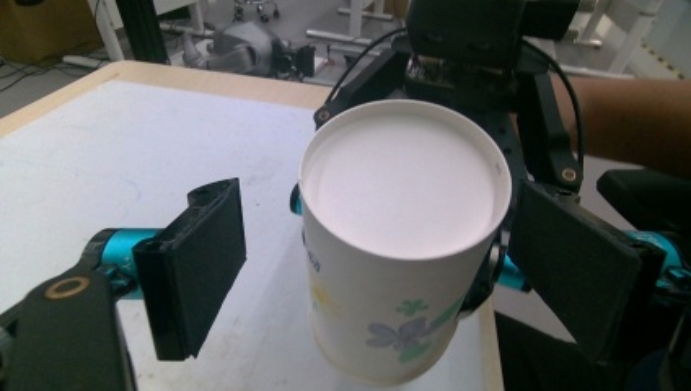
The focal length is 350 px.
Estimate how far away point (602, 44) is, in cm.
287.5
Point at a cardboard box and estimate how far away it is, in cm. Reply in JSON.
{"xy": [49, 30], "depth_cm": 185.1}
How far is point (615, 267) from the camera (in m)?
0.064
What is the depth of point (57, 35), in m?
1.894
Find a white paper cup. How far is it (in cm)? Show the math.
Position in the image: (406, 176)
Edges: (302, 199), (474, 274)
Size in pixels = √((474 - 302)² + (274 - 199)²) = 188 px
Physical size ≈ 4.9 cm
Depth = focal length × physical size / size in pixels = 350 × 4.9 / 188 = 9.1 cm
